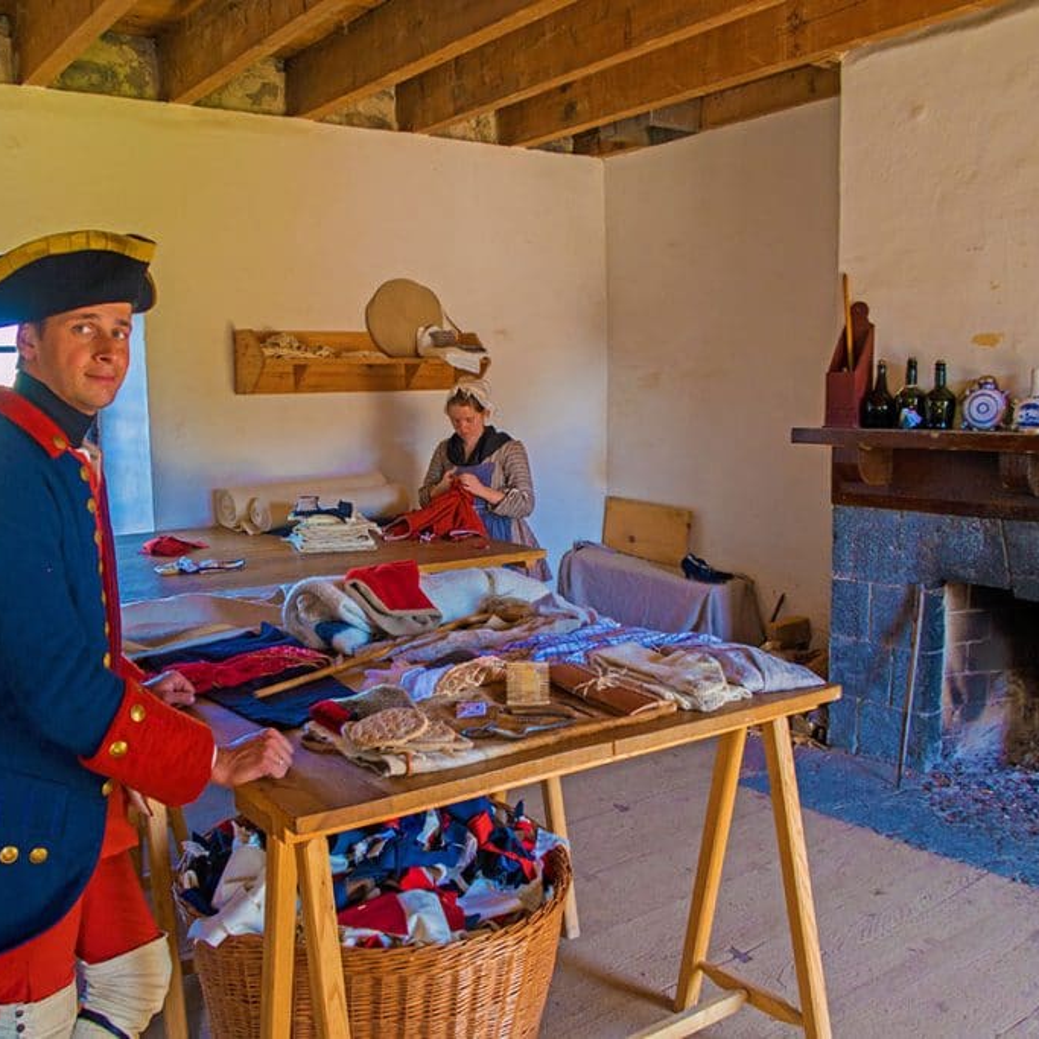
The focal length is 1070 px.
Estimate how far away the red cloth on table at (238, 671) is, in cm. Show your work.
Opposite edges: (186, 679), (323, 654)
Real size: about 26.4 cm
Apparent size = sqrt((323 - 186)^2 + (679 - 654)^2) = 139 px
Depth = focal length * real size / apparent size = 1070 * 26.4 / 139 = 203.2 cm
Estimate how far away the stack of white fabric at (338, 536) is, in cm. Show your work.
Opposite edges: (287, 538), (377, 538)
Real size: about 33.1 cm
Apparent size = 377 - 287 = 90 px
Depth = focal length * real size / apparent size = 1070 * 33.1 / 90 = 393.5 cm
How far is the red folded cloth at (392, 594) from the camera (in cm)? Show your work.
Opposite edges: (375, 564), (409, 635)
Real size: about 16.8 cm
Apparent size = sqrt((409 - 375)^2 + (635 - 564)^2) = 79 px
Depth = focal length * real size / apparent size = 1070 * 16.8 / 79 = 227.5 cm
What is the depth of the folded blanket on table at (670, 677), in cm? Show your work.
Opposite edges: (590, 654), (751, 696)
Real size: about 29.1 cm
Apparent size = sqrt((751 - 590)^2 + (696 - 654)^2) = 166 px
Depth = focal length * real size / apparent size = 1070 * 29.1 / 166 = 187.6 cm
